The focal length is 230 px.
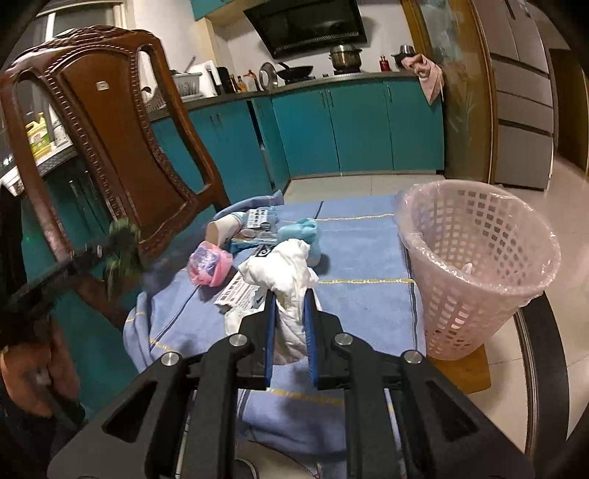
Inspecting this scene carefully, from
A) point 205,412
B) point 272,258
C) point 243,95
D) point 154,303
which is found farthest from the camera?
point 243,95

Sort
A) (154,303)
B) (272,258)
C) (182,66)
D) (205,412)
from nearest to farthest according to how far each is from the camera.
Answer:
(205,412) → (272,258) → (154,303) → (182,66)

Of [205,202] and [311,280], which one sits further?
[205,202]

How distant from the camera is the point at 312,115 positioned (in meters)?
1.501

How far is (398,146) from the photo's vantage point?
1.433 m

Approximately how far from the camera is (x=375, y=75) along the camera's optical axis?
1170mm

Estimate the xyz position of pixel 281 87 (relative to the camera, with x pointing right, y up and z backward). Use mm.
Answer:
(-75, 1132, -1418)

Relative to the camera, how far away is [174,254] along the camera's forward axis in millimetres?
430

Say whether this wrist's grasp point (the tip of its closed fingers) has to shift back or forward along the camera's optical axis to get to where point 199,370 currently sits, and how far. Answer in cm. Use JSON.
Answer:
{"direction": "back", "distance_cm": 6.7}

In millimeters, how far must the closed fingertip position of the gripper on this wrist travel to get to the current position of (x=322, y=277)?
180

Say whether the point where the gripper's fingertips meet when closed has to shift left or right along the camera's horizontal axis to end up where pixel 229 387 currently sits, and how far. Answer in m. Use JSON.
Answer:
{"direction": "left", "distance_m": 0.018}

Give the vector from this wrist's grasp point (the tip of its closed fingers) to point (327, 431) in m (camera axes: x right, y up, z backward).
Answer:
(0.029, -0.128, -0.011)

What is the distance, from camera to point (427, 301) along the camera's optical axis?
0.265 meters

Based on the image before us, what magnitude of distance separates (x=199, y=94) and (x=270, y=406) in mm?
1275

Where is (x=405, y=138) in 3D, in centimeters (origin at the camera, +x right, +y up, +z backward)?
(82.5, 73.3, -138.0)

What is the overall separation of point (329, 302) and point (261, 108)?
1471 mm

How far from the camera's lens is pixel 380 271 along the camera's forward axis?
0.281 meters

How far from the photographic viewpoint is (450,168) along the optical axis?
49.78 inches

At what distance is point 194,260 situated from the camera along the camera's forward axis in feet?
1.069

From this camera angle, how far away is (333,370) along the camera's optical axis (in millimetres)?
63

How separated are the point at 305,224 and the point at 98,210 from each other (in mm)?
349

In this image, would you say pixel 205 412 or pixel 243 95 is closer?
pixel 205 412

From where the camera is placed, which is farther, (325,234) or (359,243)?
(325,234)

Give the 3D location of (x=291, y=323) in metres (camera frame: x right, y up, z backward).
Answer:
(0.000, -0.044, -0.113)

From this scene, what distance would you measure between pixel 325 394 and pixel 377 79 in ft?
5.564

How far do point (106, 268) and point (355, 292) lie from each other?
0.271 meters

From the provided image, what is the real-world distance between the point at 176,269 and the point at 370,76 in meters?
1.601
